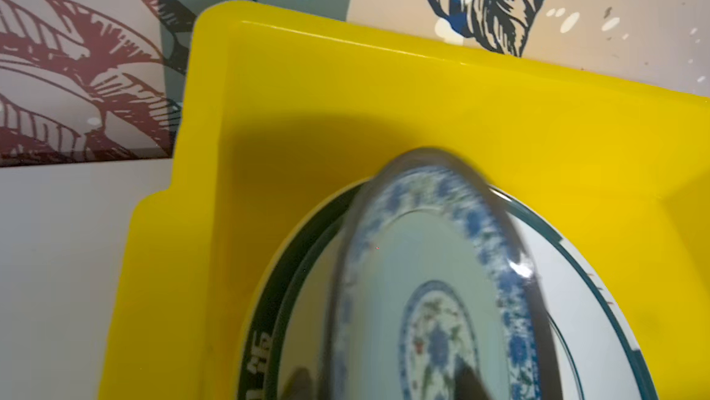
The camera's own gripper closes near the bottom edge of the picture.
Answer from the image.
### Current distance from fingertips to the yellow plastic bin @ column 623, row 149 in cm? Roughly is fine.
around 24 centimeters

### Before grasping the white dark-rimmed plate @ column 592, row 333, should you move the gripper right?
yes

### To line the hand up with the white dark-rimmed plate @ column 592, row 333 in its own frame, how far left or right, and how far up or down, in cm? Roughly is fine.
right 11 centimeters and down 9 centimeters

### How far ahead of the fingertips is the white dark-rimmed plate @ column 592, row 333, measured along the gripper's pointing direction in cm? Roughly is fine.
around 9 centimeters

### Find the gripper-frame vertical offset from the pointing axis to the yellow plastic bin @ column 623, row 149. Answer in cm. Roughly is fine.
down 3 centimeters

